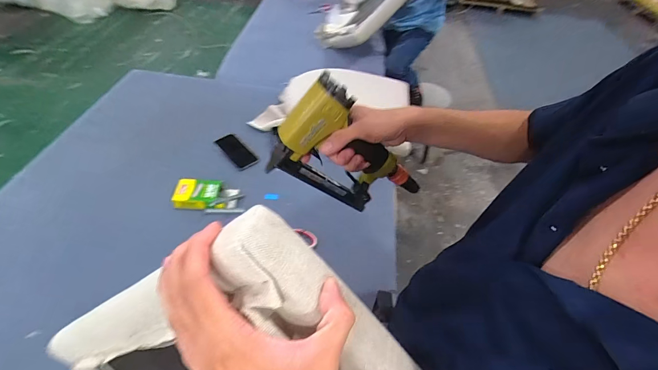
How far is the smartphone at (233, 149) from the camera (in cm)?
99.7
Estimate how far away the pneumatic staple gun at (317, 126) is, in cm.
44.8
